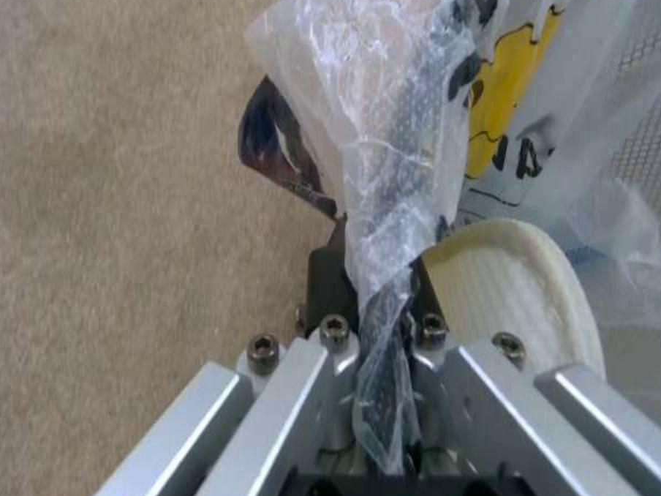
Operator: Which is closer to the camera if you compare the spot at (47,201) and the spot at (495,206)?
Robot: The spot at (495,206)
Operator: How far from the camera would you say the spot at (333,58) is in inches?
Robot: 3.9 in
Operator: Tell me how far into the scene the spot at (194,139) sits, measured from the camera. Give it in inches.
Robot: 14.1 in
